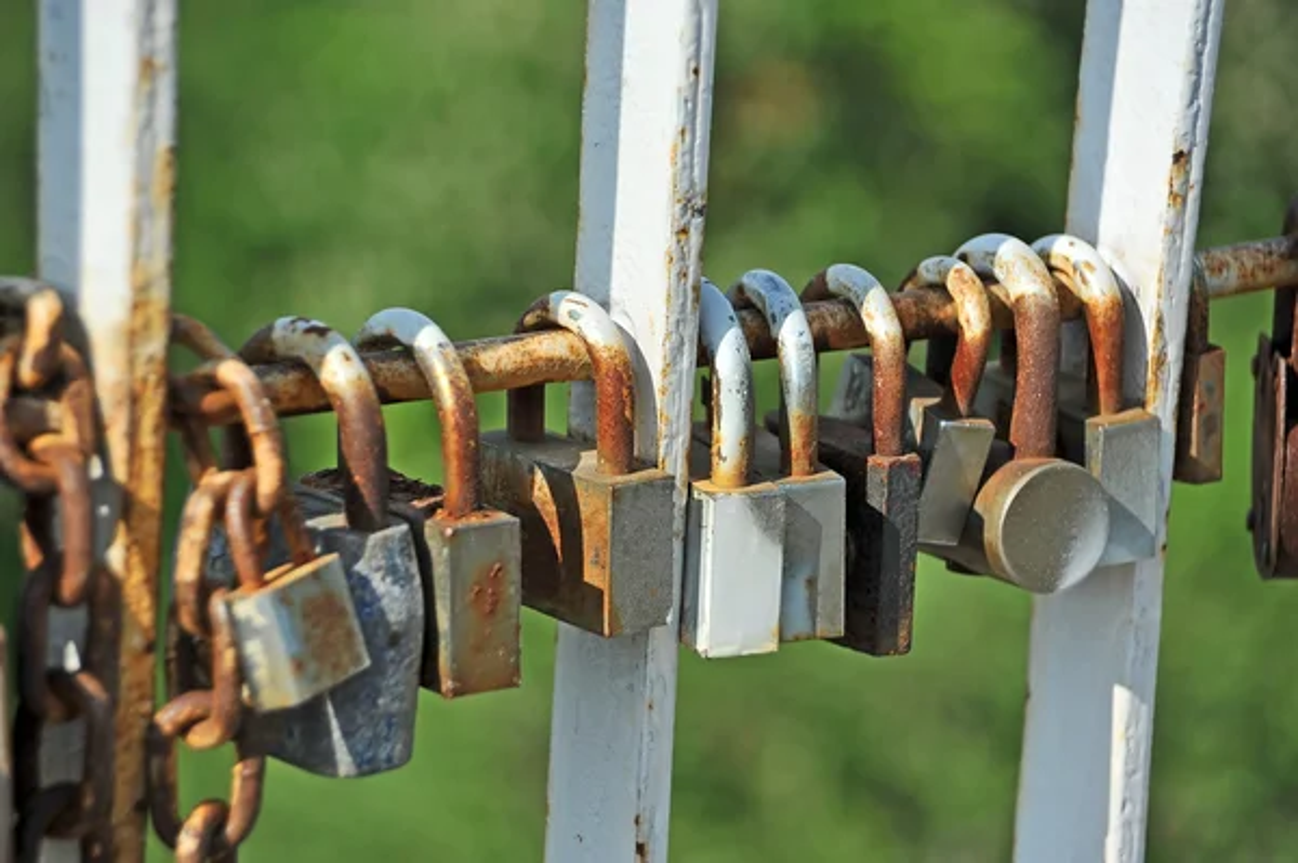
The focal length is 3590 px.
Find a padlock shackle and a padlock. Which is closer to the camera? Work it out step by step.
Padlock shackle: at (1026, 336), depth ≈ 91.8 cm
Padlock: at (368, 565), depth ≈ 80.0 cm
Depths: 80.0 < 91.8
Answer: padlock
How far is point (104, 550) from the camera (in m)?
0.771
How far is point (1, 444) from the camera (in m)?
0.750
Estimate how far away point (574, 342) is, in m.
0.853
